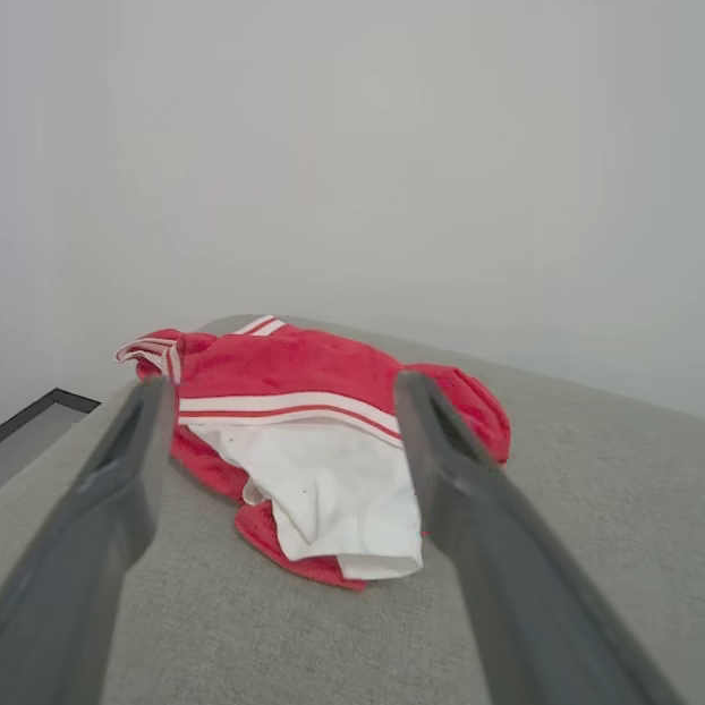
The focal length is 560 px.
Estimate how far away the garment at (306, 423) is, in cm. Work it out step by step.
True span ≈ 12.2 cm
Edge pixels: (269, 555), (332, 335)
Span in pixels = √((332 - 269)² + (555 - 335)²) = 229 px
Depth = focal length · true span / span in pixels = 560 · 12.2 / 229 = 29.8 cm
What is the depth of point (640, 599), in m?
0.264
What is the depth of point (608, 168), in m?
0.568
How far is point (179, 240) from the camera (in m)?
0.759
